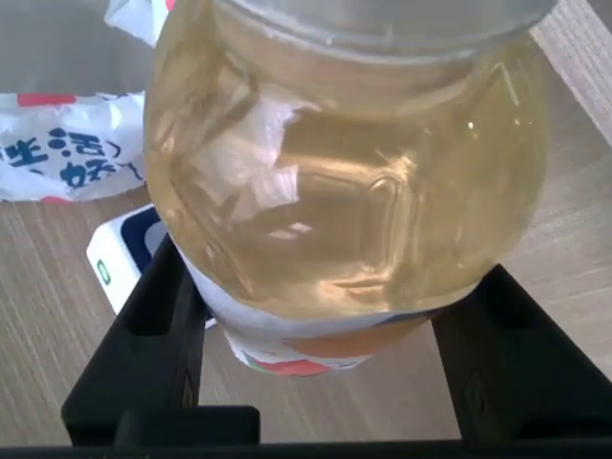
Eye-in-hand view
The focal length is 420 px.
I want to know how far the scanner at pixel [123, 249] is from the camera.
Maybe 25.5 cm.
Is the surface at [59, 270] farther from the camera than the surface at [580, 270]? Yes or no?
no
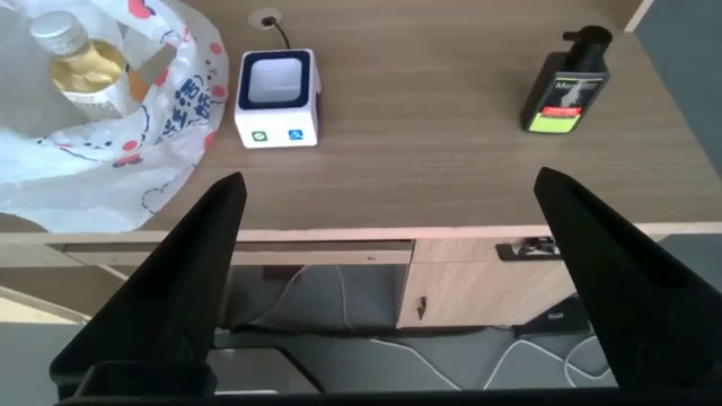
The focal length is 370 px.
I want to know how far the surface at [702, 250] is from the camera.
Maybe 115.1 cm.
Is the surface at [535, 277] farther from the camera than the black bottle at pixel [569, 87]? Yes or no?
yes
